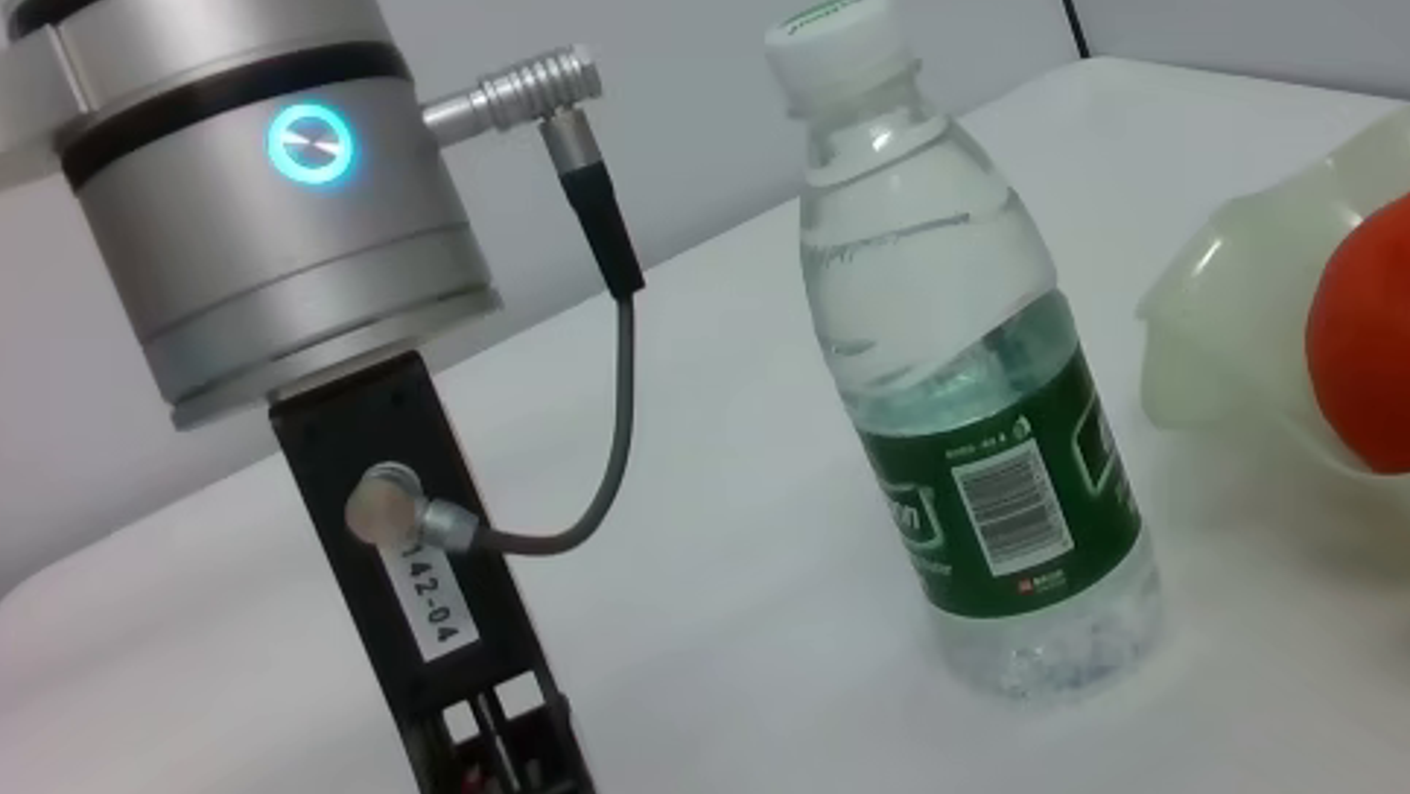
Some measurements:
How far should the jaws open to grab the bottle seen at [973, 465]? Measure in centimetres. 5.7 centimetres.
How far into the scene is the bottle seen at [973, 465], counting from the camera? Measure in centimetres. 41.1 centimetres.
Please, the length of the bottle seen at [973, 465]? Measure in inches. 7.0 inches.
